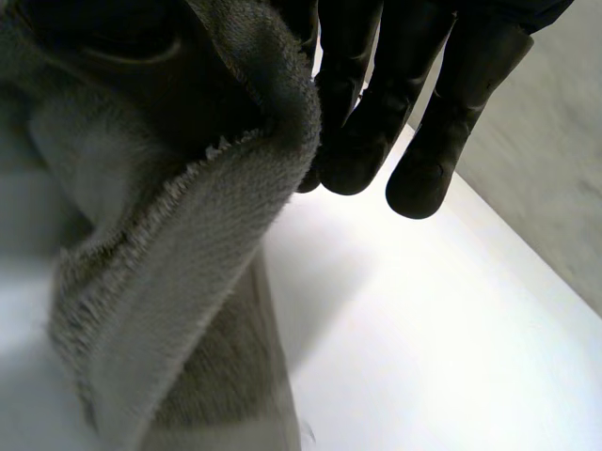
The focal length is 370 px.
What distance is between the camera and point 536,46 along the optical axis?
493 mm

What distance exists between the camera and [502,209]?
0.560 metres

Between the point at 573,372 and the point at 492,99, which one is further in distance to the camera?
the point at 492,99

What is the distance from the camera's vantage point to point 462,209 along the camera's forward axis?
47.5cm

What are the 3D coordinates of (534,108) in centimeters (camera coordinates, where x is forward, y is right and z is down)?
(51.0, 32.9, -15.8)

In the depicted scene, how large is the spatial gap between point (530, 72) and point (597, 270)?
0.289m

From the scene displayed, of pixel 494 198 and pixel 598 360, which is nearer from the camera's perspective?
pixel 598 360

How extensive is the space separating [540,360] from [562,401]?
0.106ft

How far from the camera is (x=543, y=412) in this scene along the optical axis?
0.857ft

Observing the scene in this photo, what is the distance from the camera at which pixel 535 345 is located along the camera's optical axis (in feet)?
1.052

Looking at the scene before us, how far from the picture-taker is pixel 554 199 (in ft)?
1.710

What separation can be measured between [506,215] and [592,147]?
0.447 feet

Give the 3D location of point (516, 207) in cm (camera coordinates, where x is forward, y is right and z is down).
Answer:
(55.0, 32.7, -2.3)

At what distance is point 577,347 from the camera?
38.0 centimetres

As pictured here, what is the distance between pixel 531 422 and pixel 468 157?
1.367 ft

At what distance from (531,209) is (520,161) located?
7.4cm

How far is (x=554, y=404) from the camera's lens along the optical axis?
276 mm

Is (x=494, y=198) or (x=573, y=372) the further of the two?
(x=494, y=198)

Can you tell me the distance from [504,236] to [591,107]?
0.196 metres

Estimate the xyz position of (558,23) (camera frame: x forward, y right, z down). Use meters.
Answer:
(0.476, 0.338, -0.258)

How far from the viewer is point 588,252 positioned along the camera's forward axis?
51.3 cm
